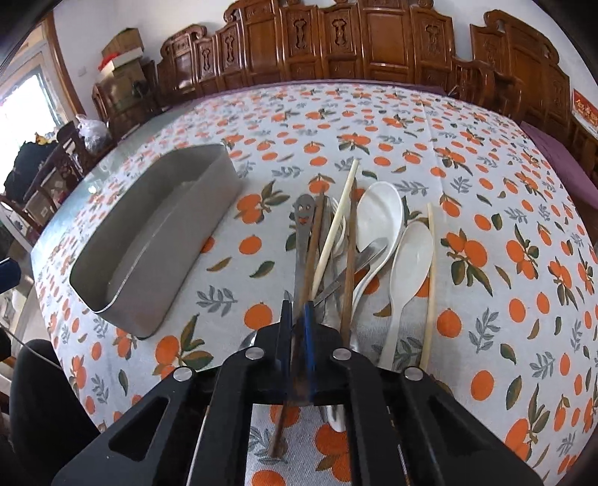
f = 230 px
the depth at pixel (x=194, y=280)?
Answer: 187 millimeters
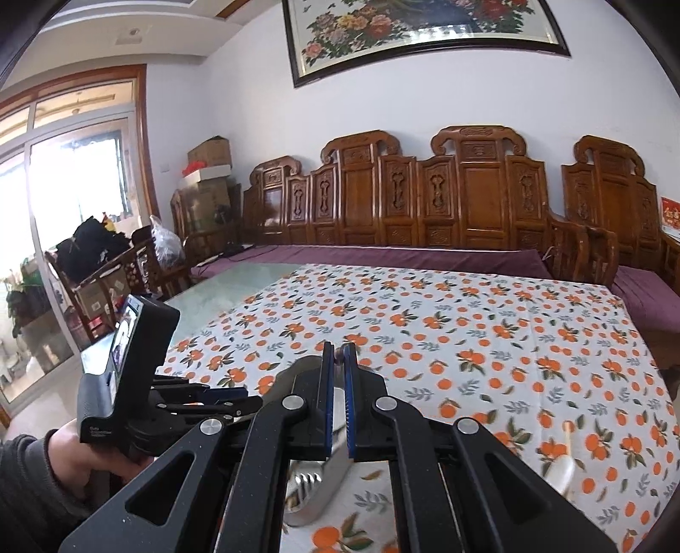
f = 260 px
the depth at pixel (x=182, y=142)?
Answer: 1873 millimeters
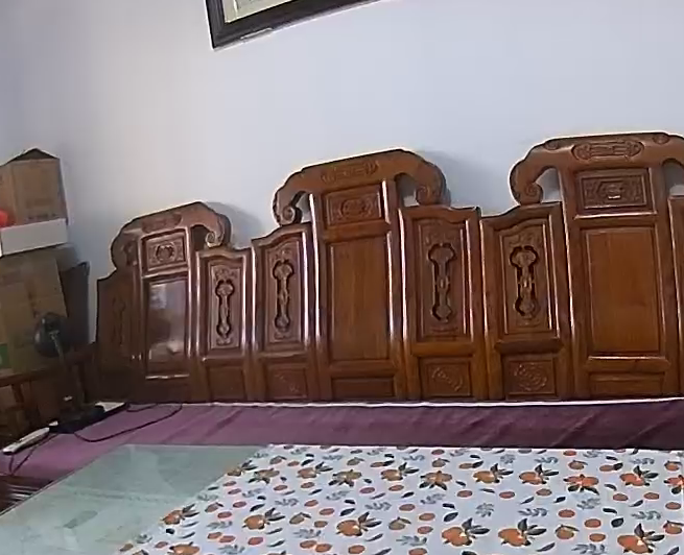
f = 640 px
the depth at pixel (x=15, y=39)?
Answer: 2485 millimeters
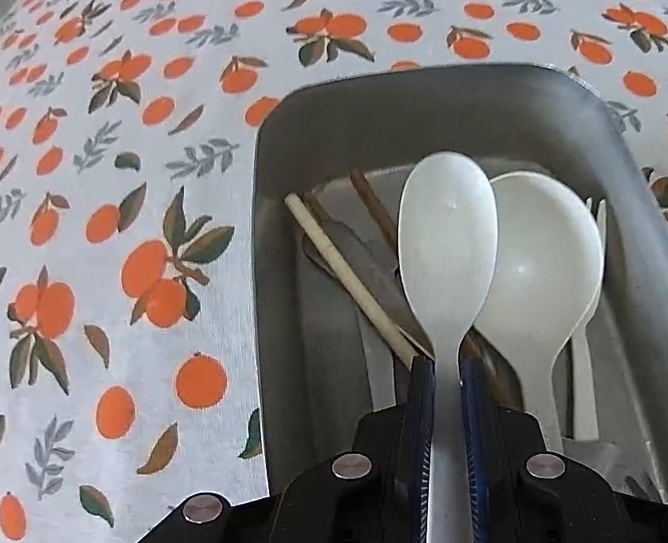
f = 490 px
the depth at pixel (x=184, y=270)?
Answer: 201 millimeters
